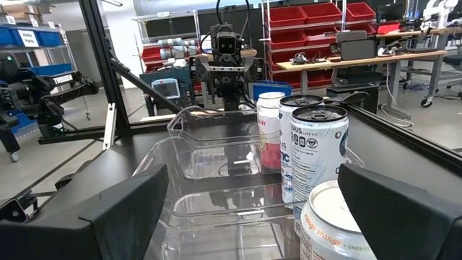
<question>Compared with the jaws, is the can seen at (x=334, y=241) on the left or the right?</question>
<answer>right</answer>
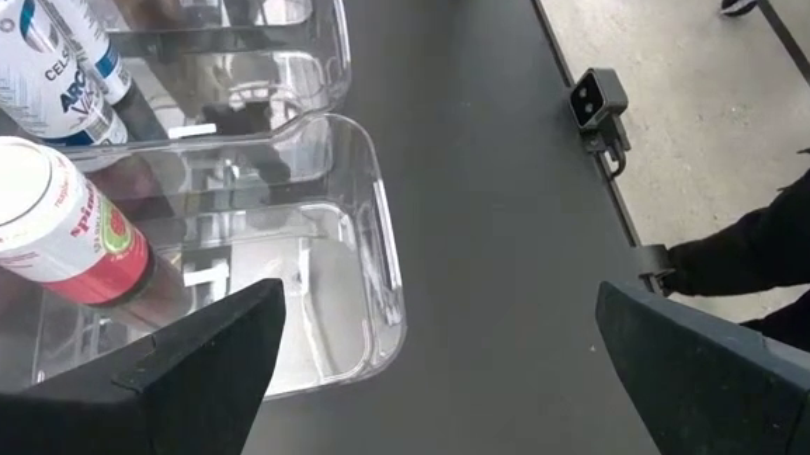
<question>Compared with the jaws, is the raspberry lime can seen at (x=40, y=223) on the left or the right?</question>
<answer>left</answer>
